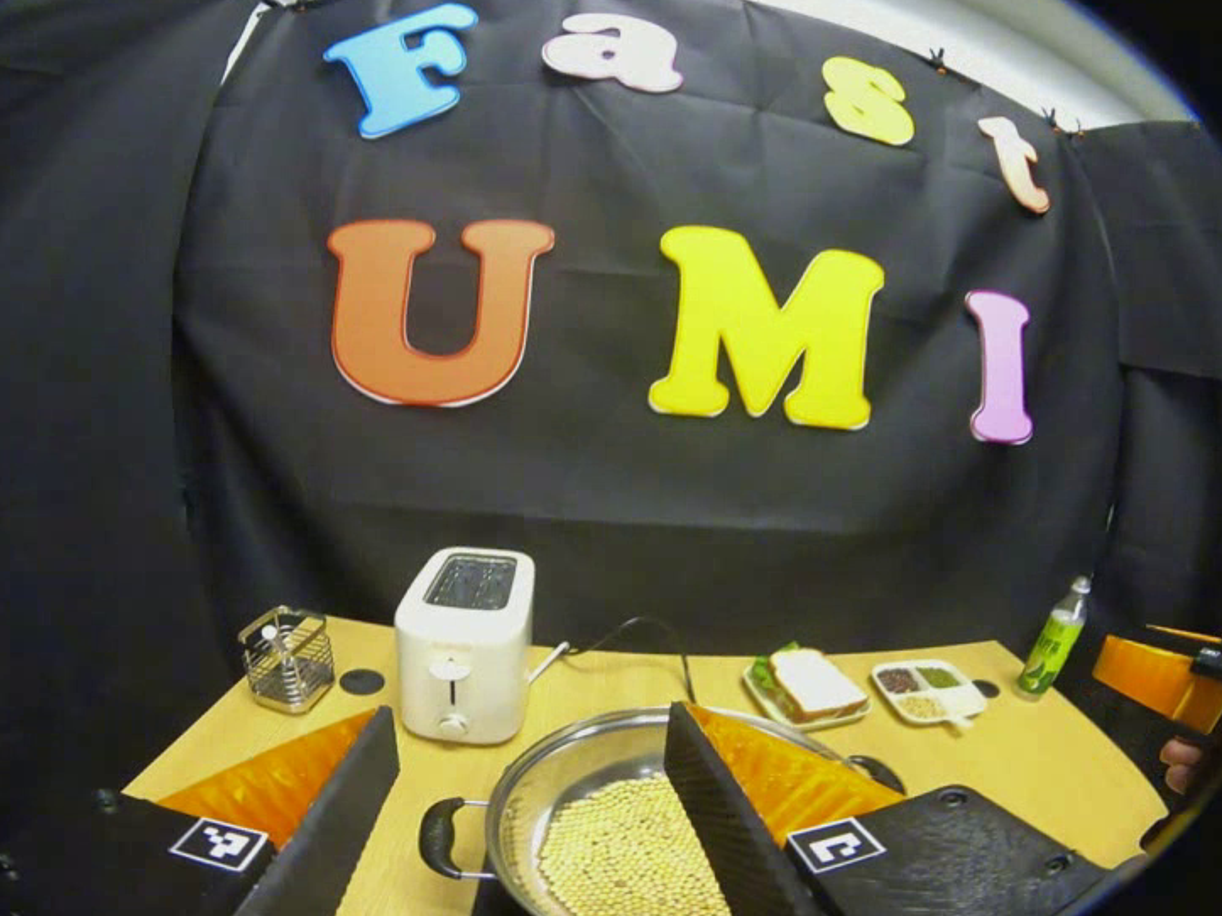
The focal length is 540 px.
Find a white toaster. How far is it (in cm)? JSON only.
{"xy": [462, 644], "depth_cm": 44.8}
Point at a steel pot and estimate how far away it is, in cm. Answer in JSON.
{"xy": [536, 793], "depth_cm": 31.7}
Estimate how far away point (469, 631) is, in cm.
45.2
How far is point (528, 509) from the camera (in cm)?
77.1
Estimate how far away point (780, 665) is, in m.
0.609
